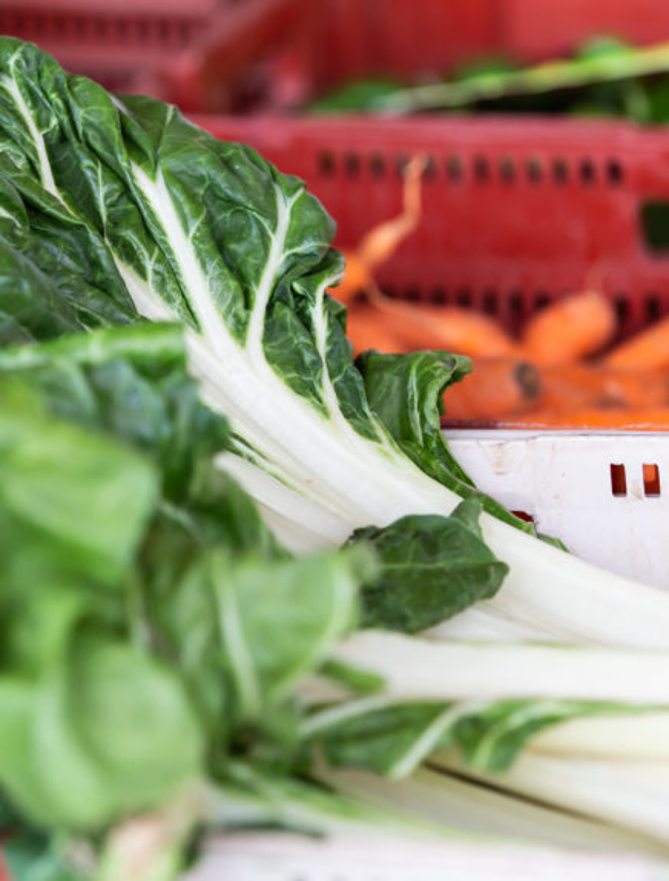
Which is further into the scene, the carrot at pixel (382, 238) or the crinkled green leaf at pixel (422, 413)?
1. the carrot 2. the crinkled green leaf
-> 1
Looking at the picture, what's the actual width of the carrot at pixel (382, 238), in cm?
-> 2.6 centimeters
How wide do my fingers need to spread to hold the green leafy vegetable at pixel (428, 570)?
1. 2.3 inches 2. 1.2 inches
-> 1
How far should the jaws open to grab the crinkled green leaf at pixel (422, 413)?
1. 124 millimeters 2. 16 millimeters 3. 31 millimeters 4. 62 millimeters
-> 4
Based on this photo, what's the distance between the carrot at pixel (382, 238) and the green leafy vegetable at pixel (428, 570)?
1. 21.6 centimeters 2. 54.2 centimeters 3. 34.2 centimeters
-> 2
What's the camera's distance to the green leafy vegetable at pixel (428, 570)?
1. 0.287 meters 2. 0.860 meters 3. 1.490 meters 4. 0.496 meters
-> 2
